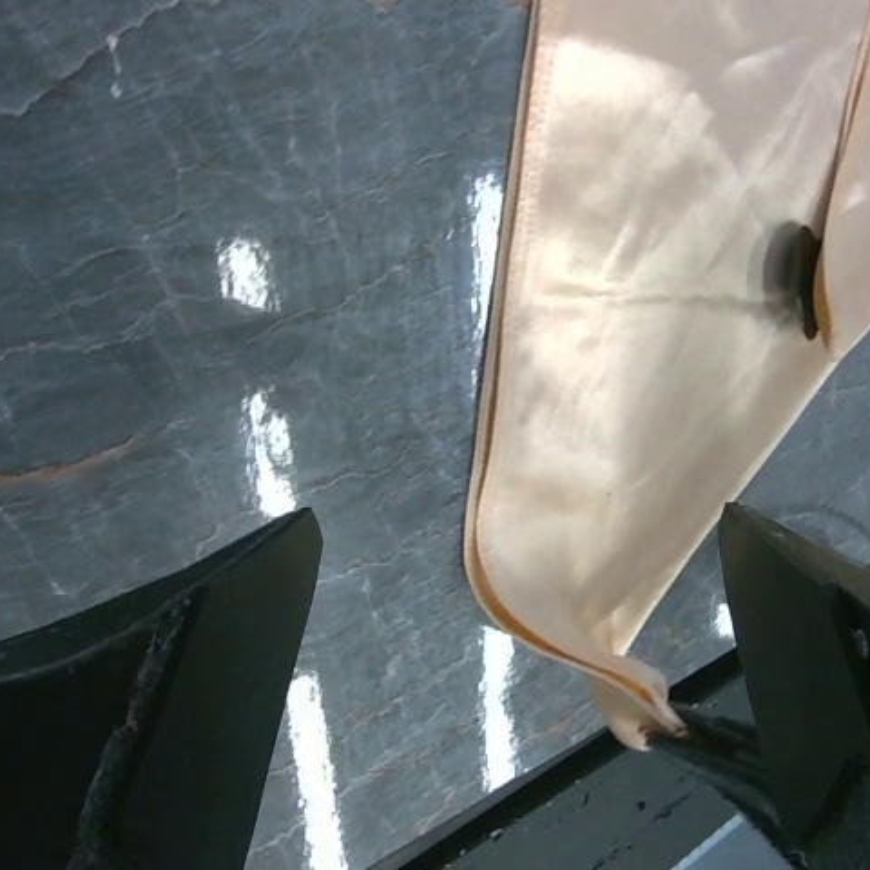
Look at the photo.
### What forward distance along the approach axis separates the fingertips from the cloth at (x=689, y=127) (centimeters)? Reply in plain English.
Looking down the gripper's axis, the fingertips are behind the cloth at (x=689, y=127) by 17.4 cm.

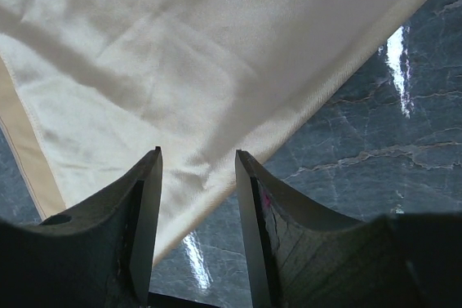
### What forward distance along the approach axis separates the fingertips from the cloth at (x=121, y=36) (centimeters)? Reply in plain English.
Looking down the gripper's axis, the fingertips are behind the cloth at (x=121, y=36) by 9.1 cm.

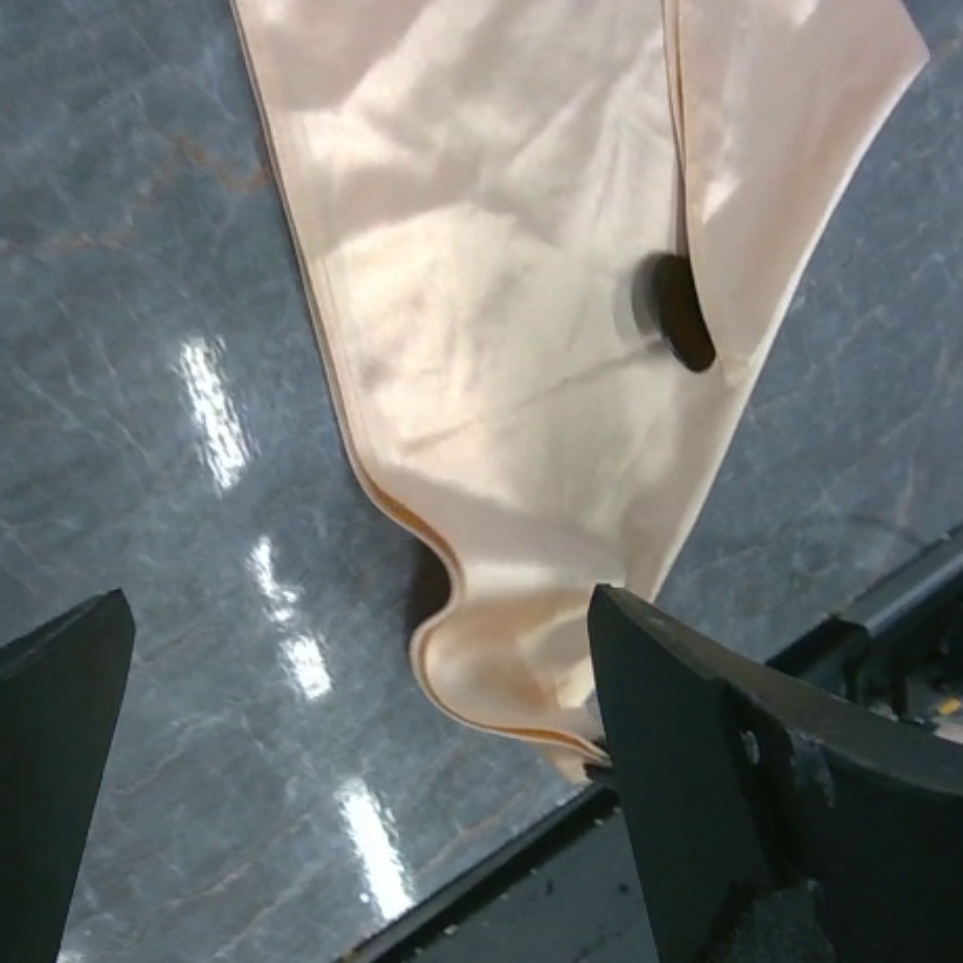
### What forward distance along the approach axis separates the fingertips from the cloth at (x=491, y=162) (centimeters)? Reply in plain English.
Looking down the gripper's axis, the fingertips are behind the cloth at (x=491, y=162) by 21.0 cm.

